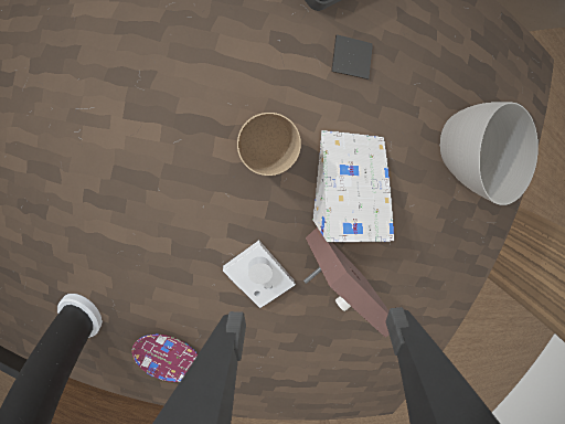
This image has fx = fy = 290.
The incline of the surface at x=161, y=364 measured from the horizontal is 1 deg.
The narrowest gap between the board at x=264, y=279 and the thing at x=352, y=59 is 26cm.
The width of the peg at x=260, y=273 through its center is 3cm.
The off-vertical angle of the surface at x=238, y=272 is 90 deg.
